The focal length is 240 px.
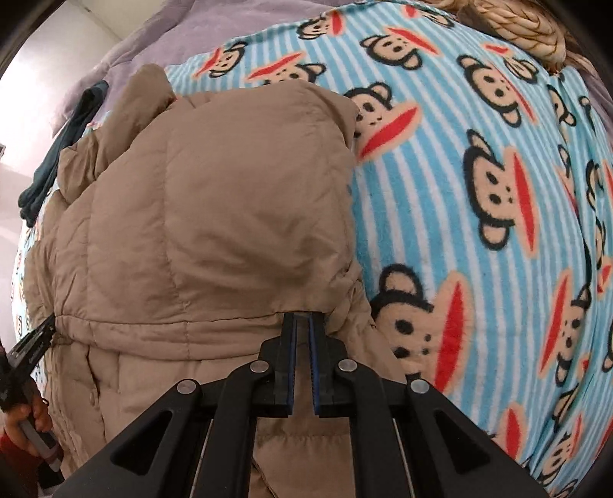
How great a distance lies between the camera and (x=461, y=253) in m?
0.112

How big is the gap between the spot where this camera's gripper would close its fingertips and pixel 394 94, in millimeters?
182

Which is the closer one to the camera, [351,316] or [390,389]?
[390,389]

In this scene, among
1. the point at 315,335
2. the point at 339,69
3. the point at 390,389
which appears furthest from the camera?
the point at 339,69

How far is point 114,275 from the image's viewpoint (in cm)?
11.4

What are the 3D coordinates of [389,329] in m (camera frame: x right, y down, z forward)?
(0.050, 0.038, 0.121)

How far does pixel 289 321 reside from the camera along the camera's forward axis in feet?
0.340

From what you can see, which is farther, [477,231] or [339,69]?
[339,69]

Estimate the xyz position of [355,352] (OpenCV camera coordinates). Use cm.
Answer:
(2.7, 4.5, 10.9)

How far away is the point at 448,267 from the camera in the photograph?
11.4cm

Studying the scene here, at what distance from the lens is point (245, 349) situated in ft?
0.357

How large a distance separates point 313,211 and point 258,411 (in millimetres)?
83

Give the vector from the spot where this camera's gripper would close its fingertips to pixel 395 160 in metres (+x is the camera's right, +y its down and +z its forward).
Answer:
(0.060, -0.101, 0.002)

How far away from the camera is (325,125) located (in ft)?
0.393

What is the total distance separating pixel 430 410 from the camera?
2.02 inches

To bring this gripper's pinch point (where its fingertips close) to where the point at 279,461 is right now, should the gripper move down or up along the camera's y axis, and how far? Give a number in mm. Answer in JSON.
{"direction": "down", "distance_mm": 68}

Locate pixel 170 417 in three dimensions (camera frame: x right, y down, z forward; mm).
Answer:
(-39, 47, 51)

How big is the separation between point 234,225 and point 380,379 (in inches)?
3.51

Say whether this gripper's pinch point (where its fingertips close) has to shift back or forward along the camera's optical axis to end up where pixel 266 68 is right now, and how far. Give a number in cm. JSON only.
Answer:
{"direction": "forward", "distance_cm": 5.7}

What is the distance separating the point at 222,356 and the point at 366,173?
13.4 cm

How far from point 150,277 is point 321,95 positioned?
6.03 inches

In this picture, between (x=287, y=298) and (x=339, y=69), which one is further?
(x=339, y=69)

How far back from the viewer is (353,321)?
11.5 cm

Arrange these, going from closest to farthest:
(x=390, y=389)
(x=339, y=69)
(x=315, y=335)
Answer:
(x=390, y=389), (x=315, y=335), (x=339, y=69)

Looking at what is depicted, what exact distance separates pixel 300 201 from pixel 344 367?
0.073m

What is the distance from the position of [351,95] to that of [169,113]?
158 millimetres

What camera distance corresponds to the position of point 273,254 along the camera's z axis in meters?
0.106
